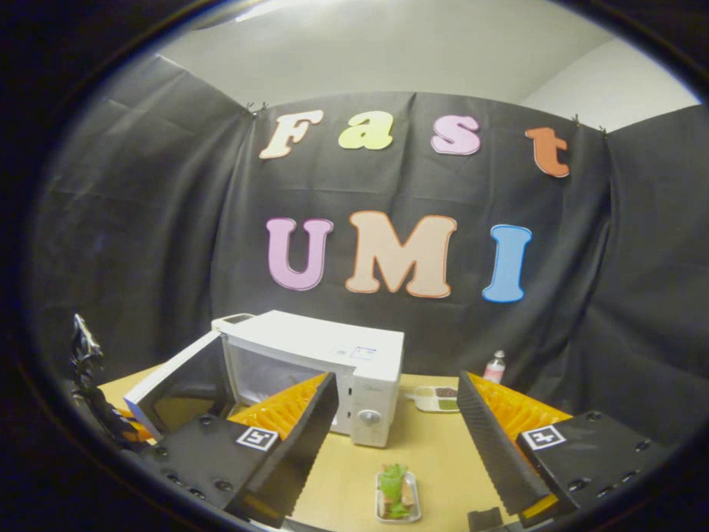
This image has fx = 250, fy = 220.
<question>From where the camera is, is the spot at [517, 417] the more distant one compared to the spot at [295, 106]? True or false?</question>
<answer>False.</answer>
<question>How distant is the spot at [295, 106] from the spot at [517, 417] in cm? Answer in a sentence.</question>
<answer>A string stretched from the spot at [517, 417] to the spot at [295, 106] would measure 128.1 centimeters.</answer>
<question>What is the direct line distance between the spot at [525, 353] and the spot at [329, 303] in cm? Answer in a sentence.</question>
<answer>The segment joining the spot at [525, 353] and the spot at [329, 303] has a length of 79.6 centimeters.</answer>
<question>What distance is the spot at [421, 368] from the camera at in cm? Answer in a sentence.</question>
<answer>The spot at [421, 368] lies at roughly 83.3 centimeters from the camera.</answer>
